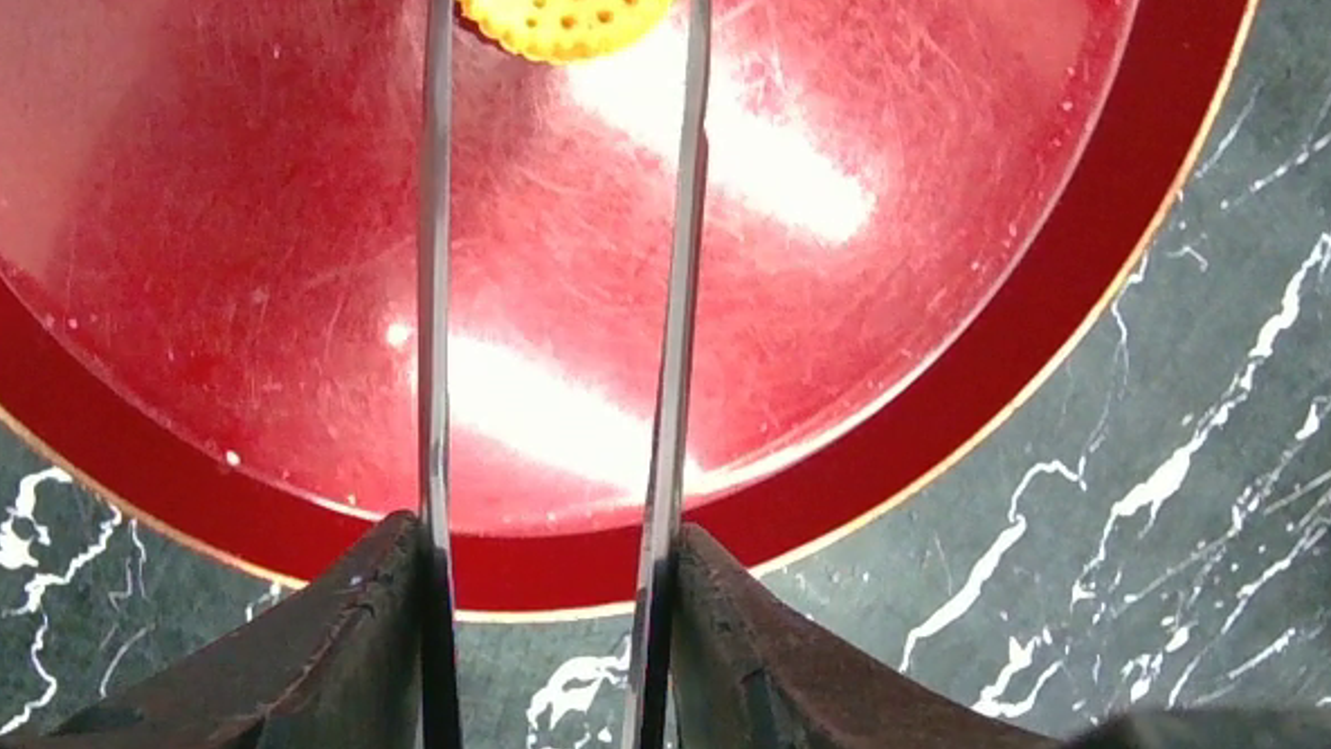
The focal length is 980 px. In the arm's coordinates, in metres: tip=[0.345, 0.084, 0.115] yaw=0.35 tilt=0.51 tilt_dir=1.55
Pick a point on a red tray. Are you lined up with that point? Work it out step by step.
Red tray: at (75, 210)
Going straight down, the gripper lands at: (471, 340)
Offset right in the image ≈ -0.084 m
Offset up in the image ≈ 0.034 m
Image right, in the arm's axes = (cos(yaw), sin(yaw)) = (cos(0.35), sin(0.35)) = (0.939, 0.343)
Image up, in the arm's axes = (-sin(yaw), cos(yaw)) = (-0.343, 0.939)
Move = offset right × image right + offset up × image up = -0.084 × (0.939, 0.343) + 0.034 × (-0.343, 0.939) = (-0.091, 0.003) m
New position = tip + move = (0.345, 0.084) + (-0.091, 0.003) = (0.254, 0.087) m
Length of the move = √((-0.091)² + 0.003²) = 0.091 m
Lined up (within 0.02 m)? 0.091 ≥ 0.02, so no
